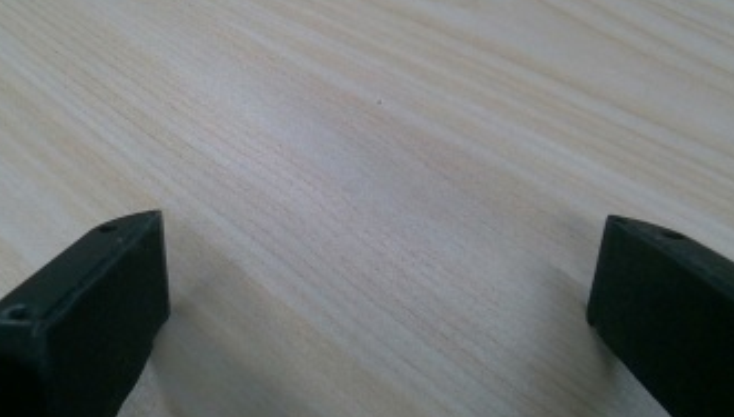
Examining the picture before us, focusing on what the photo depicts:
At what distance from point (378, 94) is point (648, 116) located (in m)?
0.07

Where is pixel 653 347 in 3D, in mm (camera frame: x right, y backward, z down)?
(43, -76, 21)

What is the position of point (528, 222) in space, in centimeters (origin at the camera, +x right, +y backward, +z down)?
(3.7, -11.3, 0.3)

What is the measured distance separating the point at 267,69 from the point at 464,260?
0.235ft

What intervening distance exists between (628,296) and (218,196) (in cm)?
8.4

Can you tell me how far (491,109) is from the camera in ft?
0.42

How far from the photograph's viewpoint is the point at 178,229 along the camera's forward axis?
0.346 feet

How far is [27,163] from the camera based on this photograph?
0.11m

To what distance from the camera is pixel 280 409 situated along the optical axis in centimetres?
9.1

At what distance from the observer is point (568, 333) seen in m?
0.10

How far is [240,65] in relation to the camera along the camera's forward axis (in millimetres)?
128

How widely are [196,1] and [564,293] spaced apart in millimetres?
126

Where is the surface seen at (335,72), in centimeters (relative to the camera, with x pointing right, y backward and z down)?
(-0.9, -12.9, -3.7)

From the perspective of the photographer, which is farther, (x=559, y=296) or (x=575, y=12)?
(x=575, y=12)

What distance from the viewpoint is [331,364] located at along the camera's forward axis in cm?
9.5

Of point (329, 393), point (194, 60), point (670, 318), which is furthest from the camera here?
point (194, 60)

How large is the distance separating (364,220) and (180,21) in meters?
0.08

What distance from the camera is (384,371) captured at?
0.10m

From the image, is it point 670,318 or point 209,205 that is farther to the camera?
point 209,205

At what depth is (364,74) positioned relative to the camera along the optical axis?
12.9cm

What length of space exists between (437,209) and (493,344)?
0.03m

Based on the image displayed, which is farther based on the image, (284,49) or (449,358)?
(284,49)

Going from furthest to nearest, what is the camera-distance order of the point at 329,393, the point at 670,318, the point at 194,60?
the point at 194,60, the point at 329,393, the point at 670,318
